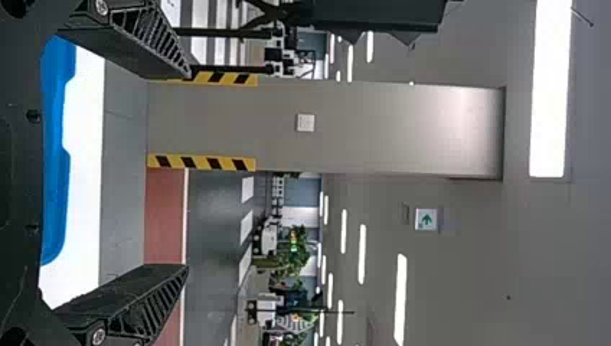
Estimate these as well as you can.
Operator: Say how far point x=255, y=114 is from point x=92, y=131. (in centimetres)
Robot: 185.4 centimetres
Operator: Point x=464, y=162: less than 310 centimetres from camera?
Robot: yes
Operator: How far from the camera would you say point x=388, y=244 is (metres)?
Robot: 5.086 metres
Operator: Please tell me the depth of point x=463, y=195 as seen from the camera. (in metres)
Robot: 2.921 metres
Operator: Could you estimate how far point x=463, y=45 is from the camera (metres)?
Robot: 3.006 metres
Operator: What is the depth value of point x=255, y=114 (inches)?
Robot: 91.0 inches
